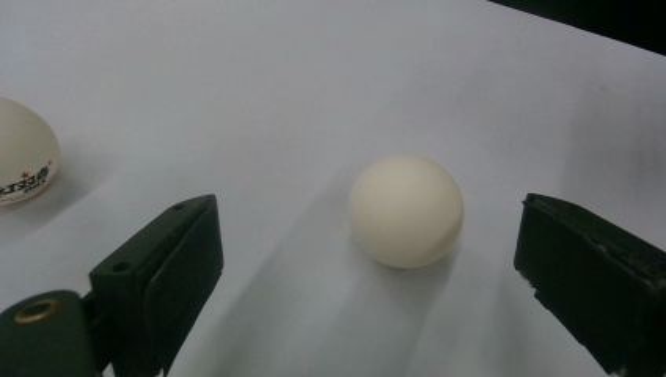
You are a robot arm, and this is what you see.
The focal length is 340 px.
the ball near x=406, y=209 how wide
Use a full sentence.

The width of the ball near x=406, y=209 is 3.8 centimetres.

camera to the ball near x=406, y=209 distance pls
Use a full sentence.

The distance from the camera to the ball near x=406, y=209 is 10.5 centimetres.

